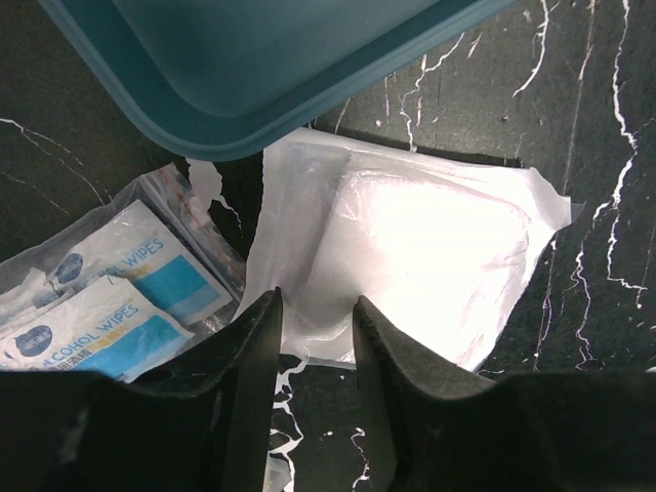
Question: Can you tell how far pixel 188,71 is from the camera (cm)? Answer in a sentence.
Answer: The distance between the lens and pixel 188,71 is 11.5 cm.

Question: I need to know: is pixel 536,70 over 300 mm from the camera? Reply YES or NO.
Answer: NO.

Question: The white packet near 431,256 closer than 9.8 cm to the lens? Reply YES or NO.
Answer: NO.

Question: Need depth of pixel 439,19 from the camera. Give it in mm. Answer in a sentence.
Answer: From where the picture was taken, pixel 439,19 is about 92 mm away.

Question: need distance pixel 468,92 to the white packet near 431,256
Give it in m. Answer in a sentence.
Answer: Pixel 468,92 and the white packet near 431,256 sit about 0.055 m from each other.

